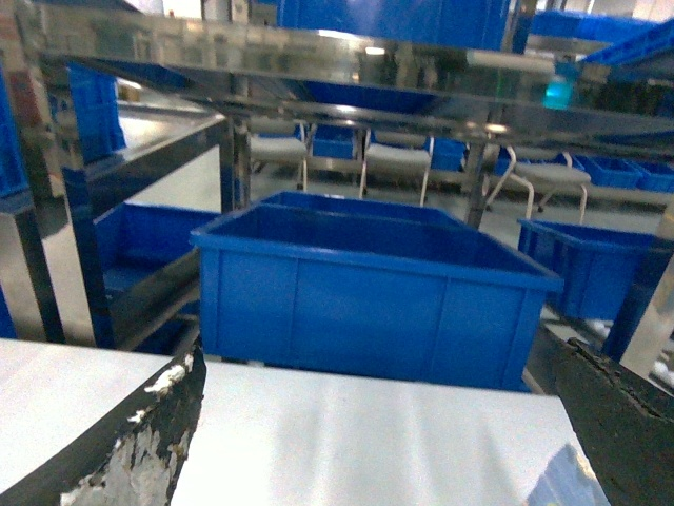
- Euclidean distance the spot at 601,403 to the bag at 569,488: 179 millimeters
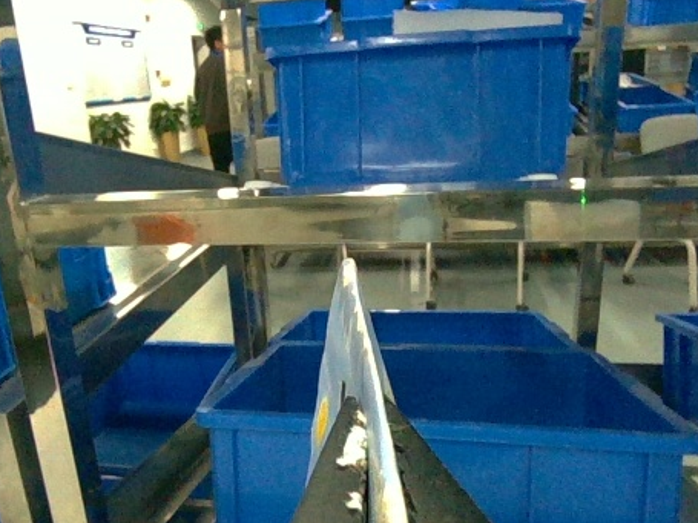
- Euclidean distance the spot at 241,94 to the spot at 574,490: 861 millimeters
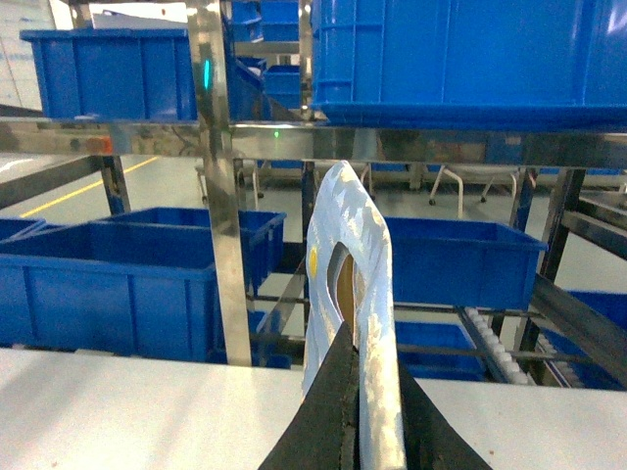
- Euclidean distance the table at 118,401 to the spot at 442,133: 527 millimeters
